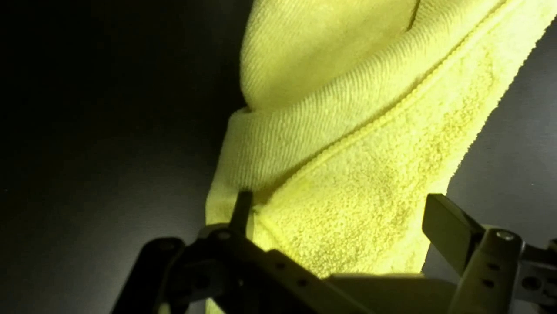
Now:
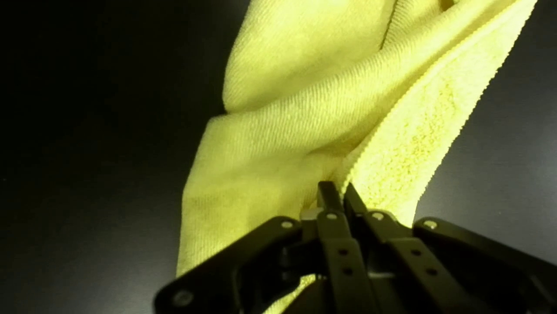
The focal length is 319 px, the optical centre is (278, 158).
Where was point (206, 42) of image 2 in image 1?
[215, 18]
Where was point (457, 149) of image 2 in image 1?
[495, 121]
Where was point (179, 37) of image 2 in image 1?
[184, 14]
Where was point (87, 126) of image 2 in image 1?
[91, 125]
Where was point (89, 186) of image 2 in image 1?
[102, 188]
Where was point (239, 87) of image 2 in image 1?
[260, 76]
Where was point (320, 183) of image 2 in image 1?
moved
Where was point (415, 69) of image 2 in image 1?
[463, 41]
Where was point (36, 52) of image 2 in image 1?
[20, 43]
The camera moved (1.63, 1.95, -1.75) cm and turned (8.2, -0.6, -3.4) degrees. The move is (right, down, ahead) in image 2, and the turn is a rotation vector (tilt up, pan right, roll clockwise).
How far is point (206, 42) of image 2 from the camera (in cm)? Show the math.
Match in image 1: (215, 18)
Lens distortion: small
Corrected for the turn = (215, 18) rotated by (-8.2, 0.6, 3.4) degrees = (228, 67)
Disparity in y = 67 − 42 = 25 px
Pixels from centre = 67 − 158 = -91 px
Depth = (focal length × move down − pixels from centre × move ahead) ÷ disparity = (319 × 1.95 − (-91) × (-1.75)) ÷ 25 = (622.05 − 159.25) ÷ 25 = 462.8 ÷ 25 = 18.5 cm
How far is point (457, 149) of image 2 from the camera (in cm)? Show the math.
Match in image 1: (495, 121)
Lens distortion: small
Corrected for the turn = (495, 121) rotated by (-8.2, 0.6, 3.4) degrees = (500, 180)
Disparity in x = 500 − 457 = 43 px
Pixels from centre = 500 − 278 = 222 px
Depth = (focal length × move right − pixels from centre × move ahead) ÷ disparity = (319 × 1.63 − 222 × (-1.75)) ÷ 43 = (519.97 − (-388.5)) ÷ 43 = 908.47 ÷ 43 = 21.1 cm
